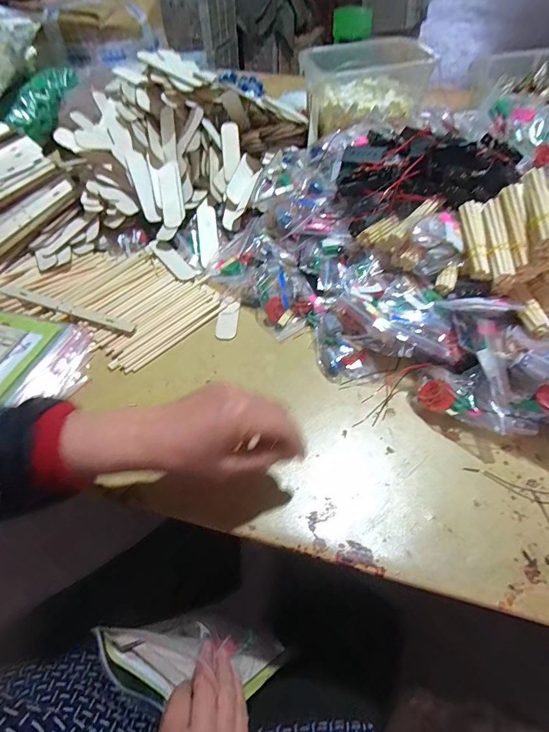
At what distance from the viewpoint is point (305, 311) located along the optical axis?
1.597ft

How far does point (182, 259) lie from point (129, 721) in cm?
52.9

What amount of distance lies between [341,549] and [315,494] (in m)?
0.05

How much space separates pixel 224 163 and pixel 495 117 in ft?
1.34

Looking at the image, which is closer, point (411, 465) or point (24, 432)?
point (24, 432)

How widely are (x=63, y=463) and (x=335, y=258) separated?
38.3cm

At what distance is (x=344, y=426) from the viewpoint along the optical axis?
0.40 meters

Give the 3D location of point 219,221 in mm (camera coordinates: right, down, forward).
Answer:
(-85, -225, 584)

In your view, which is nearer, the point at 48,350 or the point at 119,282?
the point at 48,350

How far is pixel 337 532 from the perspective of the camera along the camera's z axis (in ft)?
1.10

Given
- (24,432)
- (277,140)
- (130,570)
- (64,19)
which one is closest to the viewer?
(24,432)

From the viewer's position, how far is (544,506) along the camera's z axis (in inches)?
13.76

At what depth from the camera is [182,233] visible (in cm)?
57.0

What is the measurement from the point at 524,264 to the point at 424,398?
0.529 feet

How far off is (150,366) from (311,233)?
0.902ft

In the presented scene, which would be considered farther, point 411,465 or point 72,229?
point 72,229

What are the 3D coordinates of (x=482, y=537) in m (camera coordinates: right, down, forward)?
(0.185, 0.153, 0.334)

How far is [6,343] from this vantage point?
0.44 metres

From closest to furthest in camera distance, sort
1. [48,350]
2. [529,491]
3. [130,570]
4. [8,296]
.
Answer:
[529,491], [48,350], [8,296], [130,570]

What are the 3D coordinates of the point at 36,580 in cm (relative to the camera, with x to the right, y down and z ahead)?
(-29.6, 26.7, 46.6)

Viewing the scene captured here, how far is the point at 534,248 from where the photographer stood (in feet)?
1.16

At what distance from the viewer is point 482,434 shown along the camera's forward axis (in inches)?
15.45

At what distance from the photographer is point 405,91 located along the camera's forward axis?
73.1 centimetres
